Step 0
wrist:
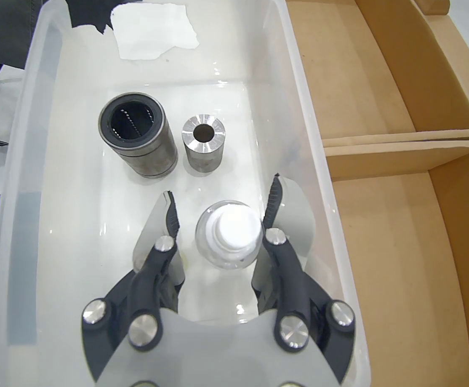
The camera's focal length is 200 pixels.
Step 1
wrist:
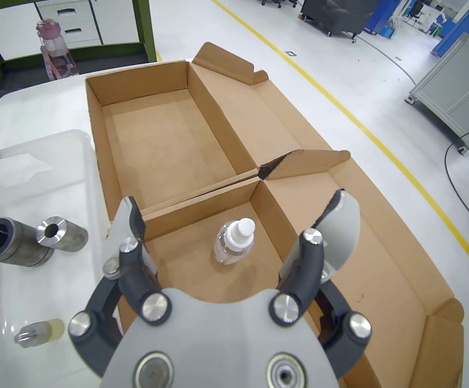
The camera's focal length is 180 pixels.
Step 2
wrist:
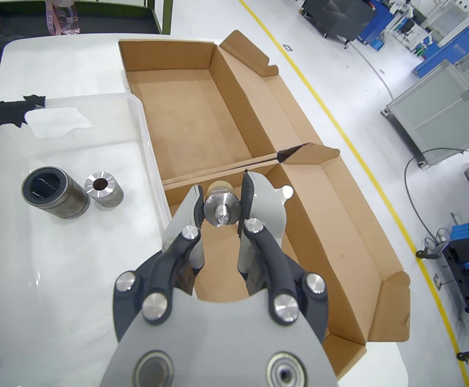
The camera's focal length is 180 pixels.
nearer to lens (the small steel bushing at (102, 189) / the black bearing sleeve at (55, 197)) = The black bearing sleeve
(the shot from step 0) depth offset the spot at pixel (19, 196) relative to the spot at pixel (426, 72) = -0.119m
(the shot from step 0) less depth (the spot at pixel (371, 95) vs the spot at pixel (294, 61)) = The spot at pixel (294, 61)
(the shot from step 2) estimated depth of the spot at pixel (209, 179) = 0.267m
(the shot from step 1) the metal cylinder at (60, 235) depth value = 0.208m
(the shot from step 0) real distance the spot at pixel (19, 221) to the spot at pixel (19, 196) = 0.015m
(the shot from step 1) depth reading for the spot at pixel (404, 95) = 2.046m
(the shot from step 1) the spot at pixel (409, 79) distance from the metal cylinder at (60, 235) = 4.007m
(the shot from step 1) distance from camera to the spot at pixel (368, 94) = 1.848m
